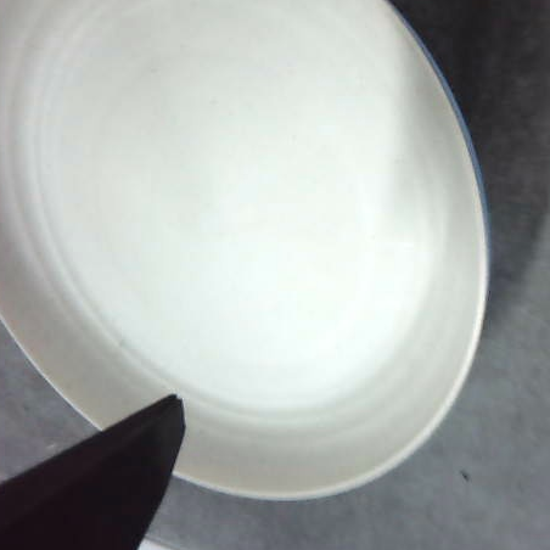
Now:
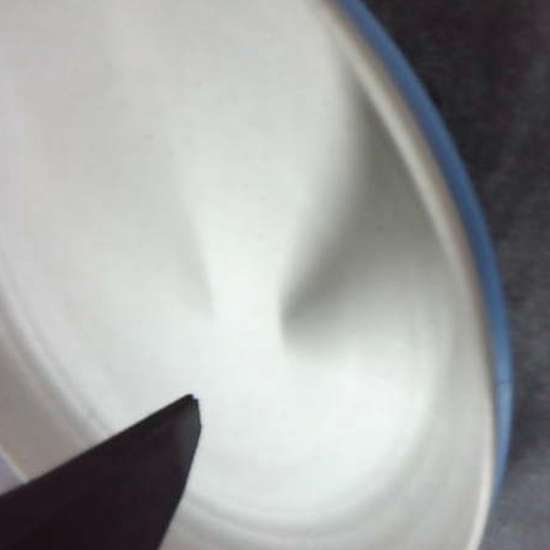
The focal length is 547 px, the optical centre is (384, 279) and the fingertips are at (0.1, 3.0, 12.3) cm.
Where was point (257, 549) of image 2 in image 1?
[280, 432]
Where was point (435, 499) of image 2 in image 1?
[432, 352]
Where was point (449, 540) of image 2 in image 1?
[443, 376]
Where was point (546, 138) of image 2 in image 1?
[499, 102]
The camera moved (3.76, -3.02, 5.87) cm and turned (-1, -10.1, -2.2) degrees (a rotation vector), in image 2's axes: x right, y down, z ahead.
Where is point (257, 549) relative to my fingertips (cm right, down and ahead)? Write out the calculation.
Match in image 1: (280, 432)
Lens distortion: small
Corrected for the turn = (280, 432) rotated by (1, 10.1, 2.2) degrees = (372, 417)
Parallax in y = 417 − 549 = -132 px
Pixels from centre = 417 − 279 = 138 px
Depth = (focal length × move down − pixels from centre × move ahead) ÷ parallax = (547 × (-3.02) − 138 × 5.87) ÷ (-132) = (-1651.94 − 810.06) ÷ (-132) = -2462 ÷ (-132) = 18.7 cm
Right of the camera = (x − centre x) × depth ÷ focal length = (257 − 384) × 18.7 ÷ 547 = -4.3 cm
Down from the camera = (y − centre y) × depth ÷ focal length = (549 − 279) × 18.7 ÷ 547 = 9.2 cm
From the fingertips = (right, down, depth) − fingertips = (-4.3, 9.2, 18.7) − (0.1, 3.0, 12.3) = (-4.4, 6.2, 6.4) cm
Is that point where the fingertips would close? no
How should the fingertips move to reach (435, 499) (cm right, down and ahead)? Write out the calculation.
Match in image 1: (432, 352)
Lens distortion: small
Corrected for the turn = (432, 352) rotated by (1, 10.1, 2.2) degrees = (529, 348)
Parallax in y = 348 − 499 = -151 px
Pixels from centre = 348 − 279 = 69 px
Depth = (focal length × move down − pixels from centre × move ahead) ÷ parallax = (547 × (-3.02) − 69 × 5.87) ÷ (-151) = (-1651.94 − 405.03) ÷ (-151) = -2056.97 ÷ (-151) = 13.6 cm
Right of the camera = (x − centre x) × depth ÷ focal length = (435 − 384) × 13.6 ÷ 547 = 1.3 cm
Down from the camera = (y − centre y) × depth ÷ focal length = (499 − 279) × 13.6 ÷ 547 = 5.5 cm
From the fingertips = (right, down, depth) − fingertips = (1.3, 5.5, 13.6) − (0.1, 3.0, 12.3) = (1.2, 2.5, 1.3) cm
Is that point where the fingertips would close? no
